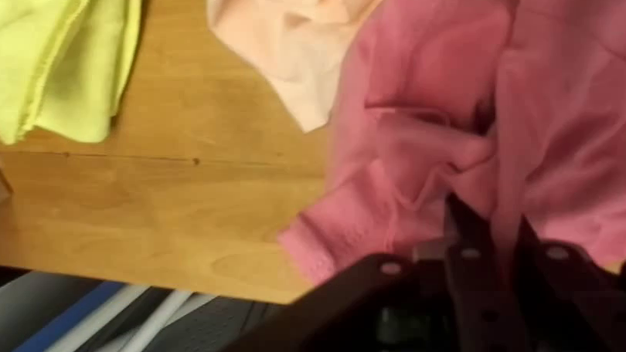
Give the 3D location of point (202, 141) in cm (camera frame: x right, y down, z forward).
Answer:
(-8.6, -2.8, 46.0)

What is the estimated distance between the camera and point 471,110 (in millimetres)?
171

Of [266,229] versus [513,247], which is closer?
[513,247]

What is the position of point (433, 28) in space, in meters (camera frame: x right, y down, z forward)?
(0.038, -0.047, 0.174)

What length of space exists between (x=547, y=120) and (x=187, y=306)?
1.304m

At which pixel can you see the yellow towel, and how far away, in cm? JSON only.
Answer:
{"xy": [51, 25], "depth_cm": 38.7}

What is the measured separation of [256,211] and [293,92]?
133mm

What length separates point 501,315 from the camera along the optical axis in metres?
0.096

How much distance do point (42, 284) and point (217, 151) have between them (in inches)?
41.05

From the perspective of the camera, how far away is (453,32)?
0.172 metres

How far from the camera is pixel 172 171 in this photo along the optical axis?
1.611ft

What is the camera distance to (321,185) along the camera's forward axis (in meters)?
0.437

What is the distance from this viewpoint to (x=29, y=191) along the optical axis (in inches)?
22.93

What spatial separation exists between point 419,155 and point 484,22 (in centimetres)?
4.6

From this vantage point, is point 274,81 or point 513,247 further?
point 274,81

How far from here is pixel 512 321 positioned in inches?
3.70

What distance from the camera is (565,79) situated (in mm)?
144

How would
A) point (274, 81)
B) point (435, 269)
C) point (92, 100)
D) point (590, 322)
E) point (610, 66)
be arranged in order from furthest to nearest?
point (92, 100) > point (274, 81) > point (610, 66) > point (435, 269) > point (590, 322)
